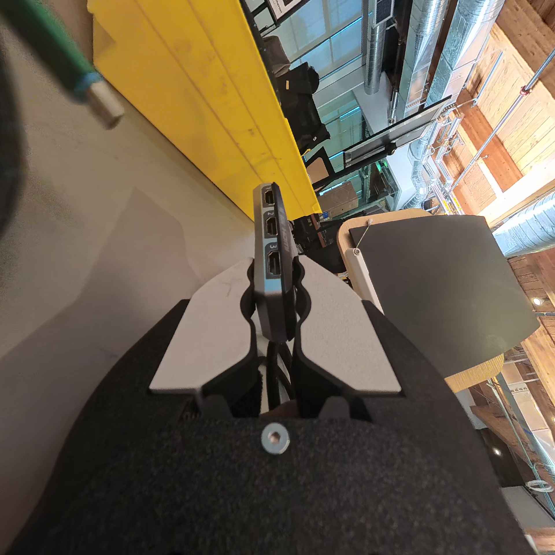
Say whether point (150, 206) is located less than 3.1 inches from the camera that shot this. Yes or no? no
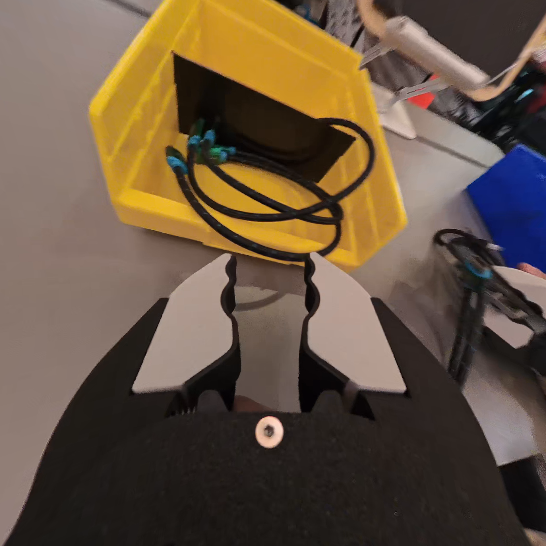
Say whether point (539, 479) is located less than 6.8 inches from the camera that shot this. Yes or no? no
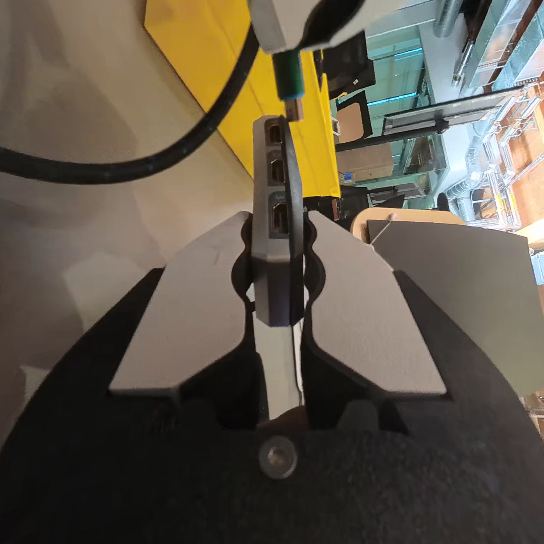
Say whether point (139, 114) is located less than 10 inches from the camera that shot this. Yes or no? yes
